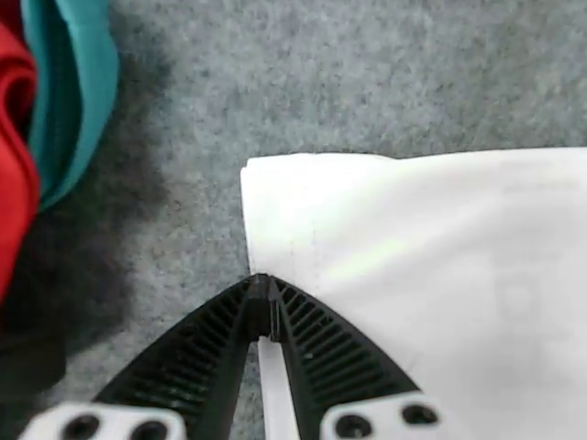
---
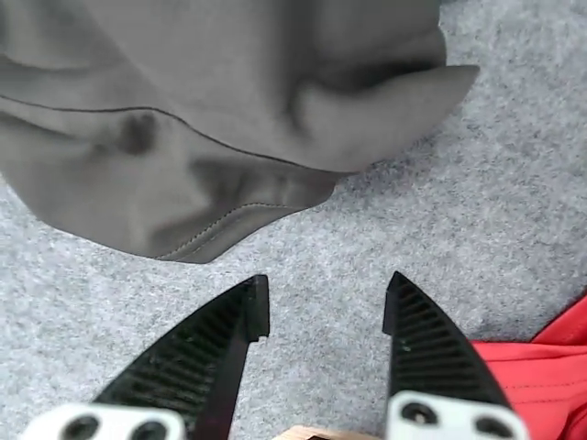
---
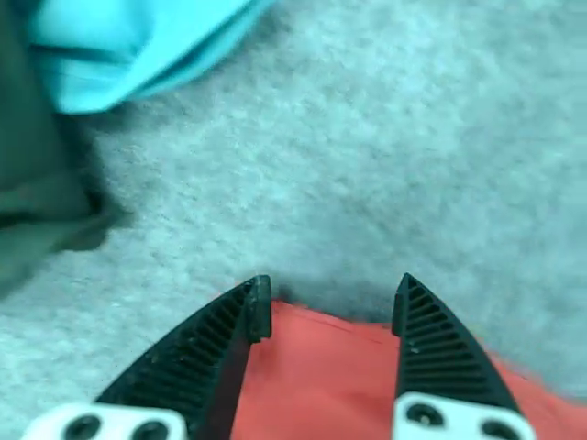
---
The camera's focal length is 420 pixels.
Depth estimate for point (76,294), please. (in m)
Roughly 0.154 metres from the viewpoint.

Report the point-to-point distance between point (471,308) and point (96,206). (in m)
Estimated: 0.143 metres.

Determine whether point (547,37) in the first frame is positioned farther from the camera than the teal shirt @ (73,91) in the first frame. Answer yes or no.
Yes.

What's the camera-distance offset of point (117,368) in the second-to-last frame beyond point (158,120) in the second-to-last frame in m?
Looks like 0.087 metres.

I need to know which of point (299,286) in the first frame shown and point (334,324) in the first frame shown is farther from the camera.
Point (299,286) in the first frame shown is deeper.

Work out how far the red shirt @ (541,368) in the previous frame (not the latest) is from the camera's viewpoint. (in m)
Roughly 0.168 metres.

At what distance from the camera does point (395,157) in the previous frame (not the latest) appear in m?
0.162 metres.

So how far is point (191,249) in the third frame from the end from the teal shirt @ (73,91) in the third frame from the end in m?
It comes to 0.051 metres.

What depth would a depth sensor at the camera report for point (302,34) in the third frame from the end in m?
I'd say 0.118 metres.

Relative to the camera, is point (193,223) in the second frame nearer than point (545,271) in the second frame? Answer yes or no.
Yes.

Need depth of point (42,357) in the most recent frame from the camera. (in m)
Maybe 0.162 metres.

